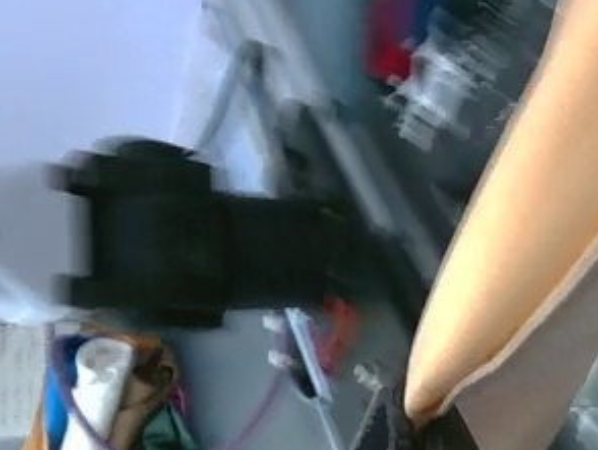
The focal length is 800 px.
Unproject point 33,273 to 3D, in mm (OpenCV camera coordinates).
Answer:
(-106, 21, 342)

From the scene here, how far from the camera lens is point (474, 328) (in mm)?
138

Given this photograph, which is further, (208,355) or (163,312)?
(208,355)

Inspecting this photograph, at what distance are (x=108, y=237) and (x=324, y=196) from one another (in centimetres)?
12.4

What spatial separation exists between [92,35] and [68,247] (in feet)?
1.18

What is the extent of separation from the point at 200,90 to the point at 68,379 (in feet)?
0.94

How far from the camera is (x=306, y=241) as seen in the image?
411 mm

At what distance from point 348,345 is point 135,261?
12.2cm

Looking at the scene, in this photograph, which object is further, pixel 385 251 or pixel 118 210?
pixel 385 251

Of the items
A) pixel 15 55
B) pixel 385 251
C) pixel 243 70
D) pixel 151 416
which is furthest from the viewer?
pixel 151 416

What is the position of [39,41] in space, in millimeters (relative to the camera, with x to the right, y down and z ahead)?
(-194, -137, 663)

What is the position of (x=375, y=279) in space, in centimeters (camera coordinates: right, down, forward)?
(3.8, 2.7, 39.5)

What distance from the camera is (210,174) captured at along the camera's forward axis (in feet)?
1.32

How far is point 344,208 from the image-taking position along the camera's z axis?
1.401 feet

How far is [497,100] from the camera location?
0.32 meters

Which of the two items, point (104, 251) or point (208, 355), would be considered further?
point (208, 355)

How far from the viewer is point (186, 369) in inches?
28.98

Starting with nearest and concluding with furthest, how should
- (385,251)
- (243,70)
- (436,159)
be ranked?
(436,159) → (385,251) → (243,70)

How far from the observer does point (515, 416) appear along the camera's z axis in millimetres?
154

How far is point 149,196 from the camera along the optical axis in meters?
0.37

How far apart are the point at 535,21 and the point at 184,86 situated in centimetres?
46.4

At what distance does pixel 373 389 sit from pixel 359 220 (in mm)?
88

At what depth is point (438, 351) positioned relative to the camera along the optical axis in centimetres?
13.7
